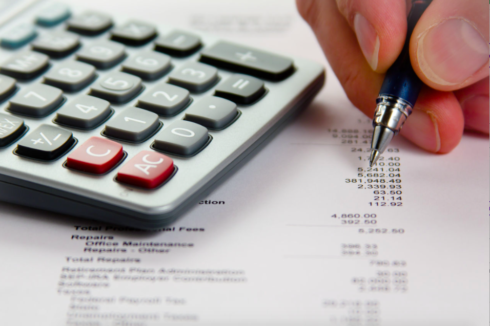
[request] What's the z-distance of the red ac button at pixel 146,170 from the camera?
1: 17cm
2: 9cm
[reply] 1
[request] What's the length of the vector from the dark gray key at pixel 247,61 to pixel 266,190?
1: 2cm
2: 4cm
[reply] 2
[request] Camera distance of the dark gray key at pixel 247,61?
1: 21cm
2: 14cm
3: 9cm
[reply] 1
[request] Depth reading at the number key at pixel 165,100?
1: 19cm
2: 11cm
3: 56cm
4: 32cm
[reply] 1
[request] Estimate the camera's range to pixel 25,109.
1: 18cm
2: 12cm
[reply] 1
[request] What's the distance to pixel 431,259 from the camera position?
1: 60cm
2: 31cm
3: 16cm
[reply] 3
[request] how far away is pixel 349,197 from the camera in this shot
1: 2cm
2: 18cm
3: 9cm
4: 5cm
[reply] 2
